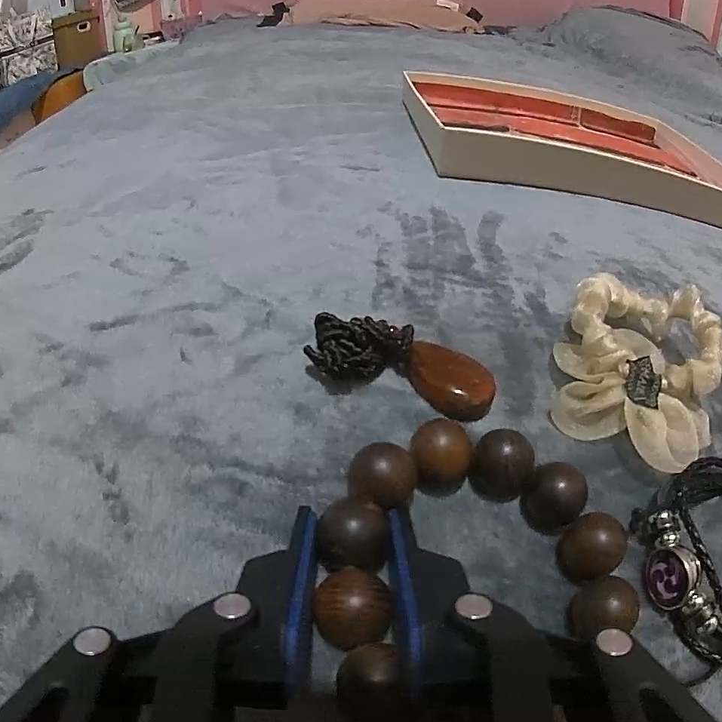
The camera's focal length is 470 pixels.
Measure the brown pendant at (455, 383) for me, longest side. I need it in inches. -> 1.3 inches
